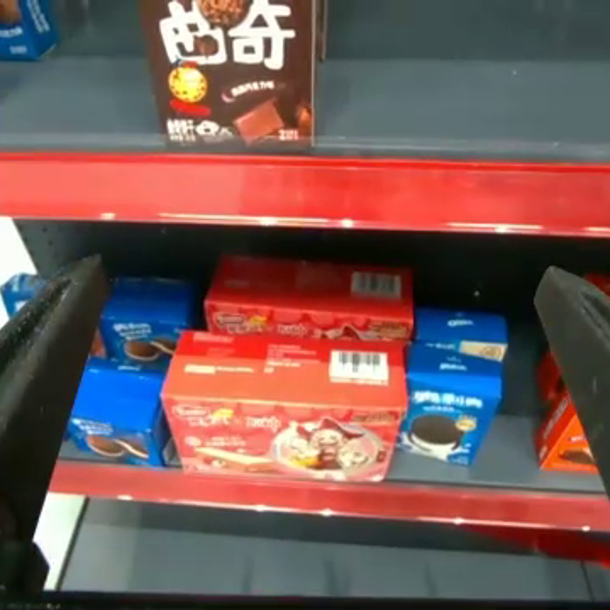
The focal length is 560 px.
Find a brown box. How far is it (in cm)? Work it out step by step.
Position in the image: (231, 44)
Opposite edges: (151, 73), (314, 73)
Span in the image = 314 - 151 = 163 px
Actual span: about 9.0 cm
Distance = focal length * actual span / span in the image = 560 * 9.0 / 163 = 30.9 cm
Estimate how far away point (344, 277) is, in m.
0.658
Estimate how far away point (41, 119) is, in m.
0.371
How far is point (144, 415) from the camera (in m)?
0.621
